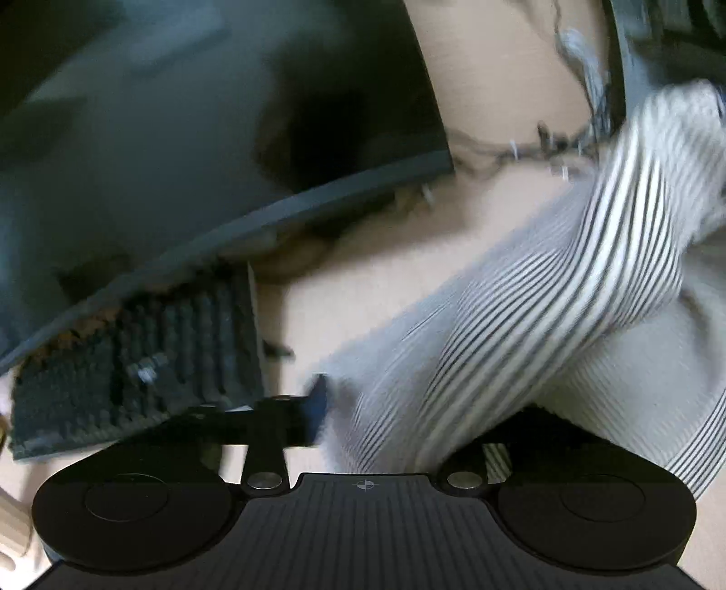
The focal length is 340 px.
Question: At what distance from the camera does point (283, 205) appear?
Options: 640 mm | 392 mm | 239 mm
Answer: 239 mm

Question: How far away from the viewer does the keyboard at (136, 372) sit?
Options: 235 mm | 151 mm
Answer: 235 mm

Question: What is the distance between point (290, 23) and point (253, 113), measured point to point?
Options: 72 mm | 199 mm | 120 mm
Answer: 72 mm

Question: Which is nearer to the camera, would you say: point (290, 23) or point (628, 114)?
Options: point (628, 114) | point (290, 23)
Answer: point (290, 23)

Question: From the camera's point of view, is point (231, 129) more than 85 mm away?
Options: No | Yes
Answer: Yes

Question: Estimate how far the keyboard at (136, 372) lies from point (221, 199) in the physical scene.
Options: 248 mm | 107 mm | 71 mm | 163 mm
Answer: 163 mm

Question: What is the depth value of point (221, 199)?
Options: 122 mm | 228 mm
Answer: 228 mm

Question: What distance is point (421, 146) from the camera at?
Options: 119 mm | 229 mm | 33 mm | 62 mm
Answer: 229 mm

